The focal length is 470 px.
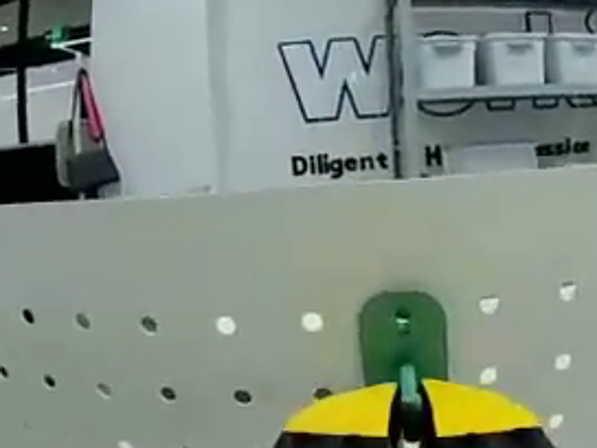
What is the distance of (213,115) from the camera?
2294 millimetres

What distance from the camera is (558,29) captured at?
2.259 metres

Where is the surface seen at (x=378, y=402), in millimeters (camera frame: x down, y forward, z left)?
(42, 101, -17)

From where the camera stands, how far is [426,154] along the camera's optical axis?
2424 mm

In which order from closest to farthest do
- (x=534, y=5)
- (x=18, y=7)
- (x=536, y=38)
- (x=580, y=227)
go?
1. (x=580, y=227)
2. (x=536, y=38)
3. (x=534, y=5)
4. (x=18, y=7)

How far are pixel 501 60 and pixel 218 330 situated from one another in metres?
2.023

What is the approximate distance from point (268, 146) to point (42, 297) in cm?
245.5

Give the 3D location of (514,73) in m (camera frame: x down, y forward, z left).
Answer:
(-0.657, 1.801, -0.938)

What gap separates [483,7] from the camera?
7.460 feet

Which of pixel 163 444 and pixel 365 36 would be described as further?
pixel 365 36

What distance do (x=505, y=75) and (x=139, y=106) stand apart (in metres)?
1.818

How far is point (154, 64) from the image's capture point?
224.7 centimetres

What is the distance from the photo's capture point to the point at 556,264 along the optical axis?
0.400 ft

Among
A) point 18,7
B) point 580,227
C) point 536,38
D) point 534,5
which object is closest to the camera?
point 580,227

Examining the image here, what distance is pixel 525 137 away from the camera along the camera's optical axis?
2.352m

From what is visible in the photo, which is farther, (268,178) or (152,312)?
(268,178)

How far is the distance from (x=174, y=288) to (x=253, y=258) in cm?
2.7

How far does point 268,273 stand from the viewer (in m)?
0.131

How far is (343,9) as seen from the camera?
237.2 cm

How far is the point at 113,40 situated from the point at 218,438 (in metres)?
2.538

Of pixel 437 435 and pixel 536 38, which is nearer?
pixel 437 435

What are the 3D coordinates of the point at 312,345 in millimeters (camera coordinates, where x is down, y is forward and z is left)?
(36, 134, -3)

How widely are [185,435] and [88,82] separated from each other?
7.980 feet
